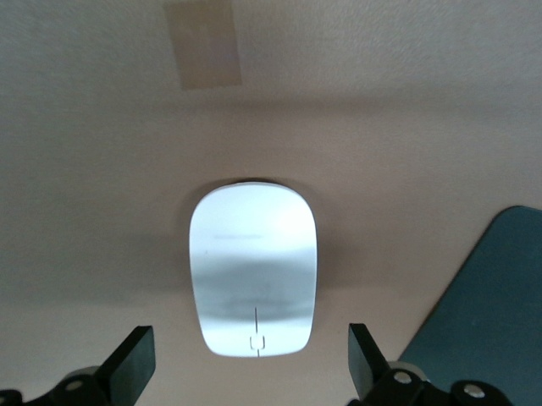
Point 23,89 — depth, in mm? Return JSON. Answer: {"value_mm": 128}
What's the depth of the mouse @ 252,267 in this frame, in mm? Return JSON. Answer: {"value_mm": 159}
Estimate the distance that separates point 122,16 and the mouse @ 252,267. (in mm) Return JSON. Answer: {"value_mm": 116}
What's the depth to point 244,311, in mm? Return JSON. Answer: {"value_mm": 170}
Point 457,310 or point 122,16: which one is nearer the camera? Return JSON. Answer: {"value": "point 122,16"}
